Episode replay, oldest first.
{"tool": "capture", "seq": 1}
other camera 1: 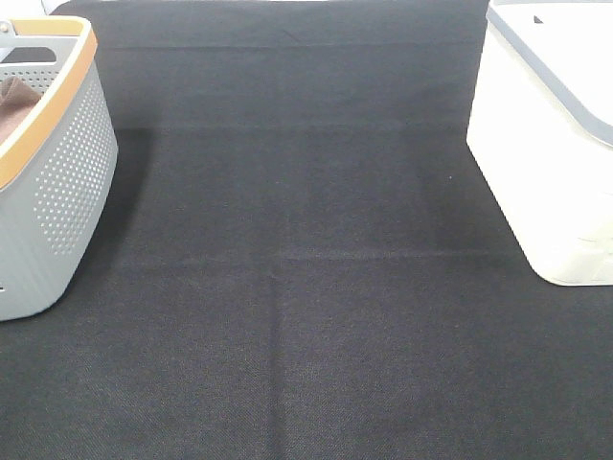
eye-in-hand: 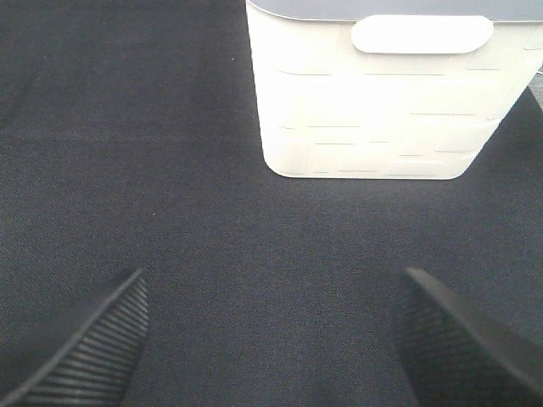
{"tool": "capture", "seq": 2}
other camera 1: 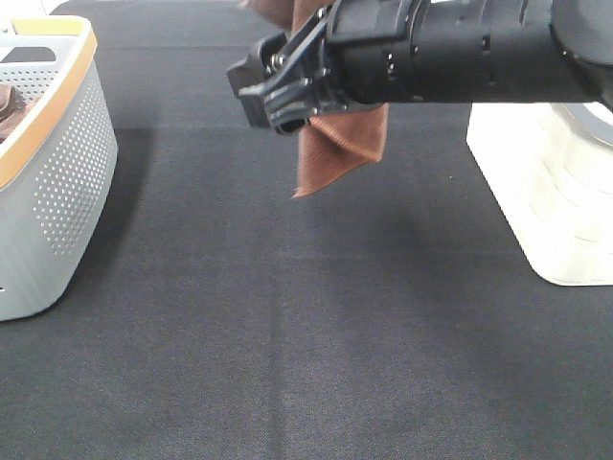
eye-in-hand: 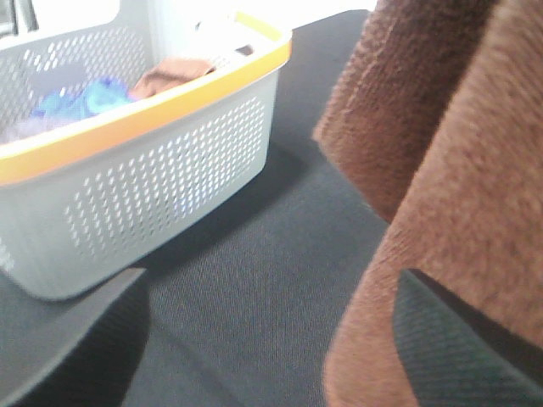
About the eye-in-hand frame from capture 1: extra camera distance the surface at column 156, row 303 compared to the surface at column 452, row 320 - 25.1 cm
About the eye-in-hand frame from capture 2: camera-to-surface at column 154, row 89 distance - 57.2 cm
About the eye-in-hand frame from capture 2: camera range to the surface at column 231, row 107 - 37.3 cm
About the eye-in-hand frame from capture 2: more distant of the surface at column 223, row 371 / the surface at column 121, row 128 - the surface at column 223, row 371
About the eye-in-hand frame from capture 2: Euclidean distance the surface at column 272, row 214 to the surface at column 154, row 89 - 24.7 cm
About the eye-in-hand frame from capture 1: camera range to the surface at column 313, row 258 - 36.3 cm
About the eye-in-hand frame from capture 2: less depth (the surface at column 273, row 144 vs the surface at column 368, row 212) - the surface at column 368, row 212
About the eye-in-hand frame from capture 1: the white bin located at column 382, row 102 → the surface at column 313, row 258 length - 14.0 cm
